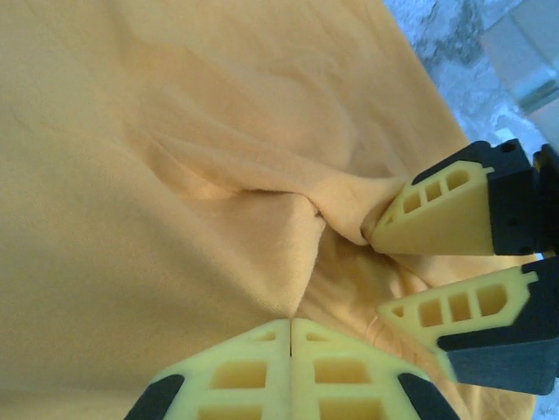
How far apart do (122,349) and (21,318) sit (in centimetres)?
4.2

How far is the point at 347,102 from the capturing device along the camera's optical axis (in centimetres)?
24.9

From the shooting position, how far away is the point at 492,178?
143mm

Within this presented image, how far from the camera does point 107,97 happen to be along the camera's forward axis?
0.183 meters

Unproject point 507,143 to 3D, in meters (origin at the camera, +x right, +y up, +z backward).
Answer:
(0.100, 0.030, -0.152)

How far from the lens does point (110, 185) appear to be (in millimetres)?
161

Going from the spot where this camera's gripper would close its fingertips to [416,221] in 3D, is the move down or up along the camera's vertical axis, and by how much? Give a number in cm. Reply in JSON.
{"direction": "up", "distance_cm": 2.9}

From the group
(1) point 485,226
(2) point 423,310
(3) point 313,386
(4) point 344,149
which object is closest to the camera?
(3) point 313,386

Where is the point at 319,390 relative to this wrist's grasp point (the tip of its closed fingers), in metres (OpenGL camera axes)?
(0.005, 0.004, 0.034)

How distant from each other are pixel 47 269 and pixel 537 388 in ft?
0.672

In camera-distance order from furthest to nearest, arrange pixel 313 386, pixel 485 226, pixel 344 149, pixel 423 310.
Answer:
pixel 344 149, pixel 485 226, pixel 423 310, pixel 313 386

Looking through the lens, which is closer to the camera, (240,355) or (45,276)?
(240,355)

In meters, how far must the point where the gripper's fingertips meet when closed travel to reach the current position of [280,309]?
0.060

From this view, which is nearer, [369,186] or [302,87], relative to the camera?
[369,186]

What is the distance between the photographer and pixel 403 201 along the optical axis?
6.96 inches

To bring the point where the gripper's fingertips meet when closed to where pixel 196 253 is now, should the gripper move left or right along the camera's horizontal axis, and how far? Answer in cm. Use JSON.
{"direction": "left", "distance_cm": 4.2}

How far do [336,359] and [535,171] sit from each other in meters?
0.125

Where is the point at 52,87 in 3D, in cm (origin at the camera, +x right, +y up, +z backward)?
(-11.6, 6.2, -17.1)

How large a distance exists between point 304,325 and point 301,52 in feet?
0.706

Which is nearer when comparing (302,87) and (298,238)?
(298,238)

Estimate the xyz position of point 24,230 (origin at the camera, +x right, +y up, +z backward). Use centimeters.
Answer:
(-11.3, -0.9, -14.8)

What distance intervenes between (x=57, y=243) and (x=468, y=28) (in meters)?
0.426

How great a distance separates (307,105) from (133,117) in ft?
0.349

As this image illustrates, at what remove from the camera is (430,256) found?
20.6cm

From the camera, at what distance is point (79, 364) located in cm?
14.1

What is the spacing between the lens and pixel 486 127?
332 mm

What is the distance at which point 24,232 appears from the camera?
148 millimetres
